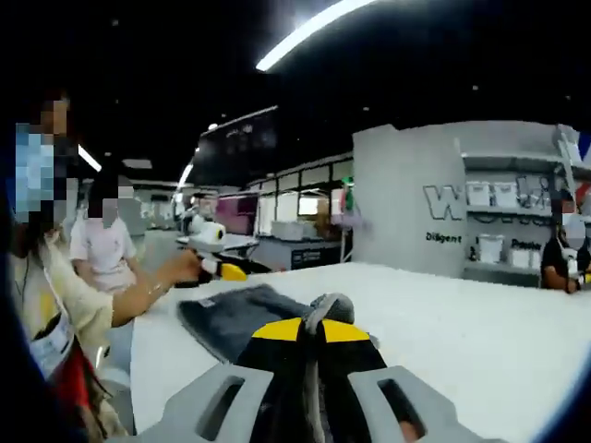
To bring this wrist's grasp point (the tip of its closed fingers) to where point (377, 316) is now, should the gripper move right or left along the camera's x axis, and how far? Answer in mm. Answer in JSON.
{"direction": "right", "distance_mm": 173}

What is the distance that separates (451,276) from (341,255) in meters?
1.634

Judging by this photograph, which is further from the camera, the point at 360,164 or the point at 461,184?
the point at 360,164

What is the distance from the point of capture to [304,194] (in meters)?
4.954

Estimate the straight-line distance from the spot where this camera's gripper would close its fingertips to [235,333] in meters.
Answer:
0.288

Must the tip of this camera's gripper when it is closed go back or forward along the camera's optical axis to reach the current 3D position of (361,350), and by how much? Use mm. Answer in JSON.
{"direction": "back", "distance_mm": 55}

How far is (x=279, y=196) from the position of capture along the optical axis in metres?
5.652

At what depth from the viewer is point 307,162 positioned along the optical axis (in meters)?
4.722

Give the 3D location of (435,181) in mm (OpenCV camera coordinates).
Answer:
(1773, -683, 2218)

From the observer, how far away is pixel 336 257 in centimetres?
297.5

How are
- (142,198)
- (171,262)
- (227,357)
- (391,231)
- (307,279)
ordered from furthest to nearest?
(142,198), (391,231), (307,279), (171,262), (227,357)

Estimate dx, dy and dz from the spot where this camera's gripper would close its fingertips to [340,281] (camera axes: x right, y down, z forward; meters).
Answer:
(0.126, 0.156, 0.652)

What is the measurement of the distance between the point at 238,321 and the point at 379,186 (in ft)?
9.253

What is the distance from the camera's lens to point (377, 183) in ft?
9.097

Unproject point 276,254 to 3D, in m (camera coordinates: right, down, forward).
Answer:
(-0.411, 0.319, 2.620)

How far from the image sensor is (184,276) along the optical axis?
0.363 meters

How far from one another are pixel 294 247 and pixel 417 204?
181.1 cm

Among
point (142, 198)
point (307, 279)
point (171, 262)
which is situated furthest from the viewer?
point (142, 198)

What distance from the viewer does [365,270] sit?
997mm

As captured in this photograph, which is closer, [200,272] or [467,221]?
[200,272]

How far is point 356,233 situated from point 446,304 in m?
2.497

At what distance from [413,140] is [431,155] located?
0.365 m

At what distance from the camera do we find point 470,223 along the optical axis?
185.1 centimetres

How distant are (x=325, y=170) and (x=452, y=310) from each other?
428.7 cm

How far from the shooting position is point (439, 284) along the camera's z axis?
70.1 cm

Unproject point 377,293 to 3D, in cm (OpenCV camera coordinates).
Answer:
(24.7, 22.3, 63.2)

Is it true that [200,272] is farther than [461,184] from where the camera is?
No
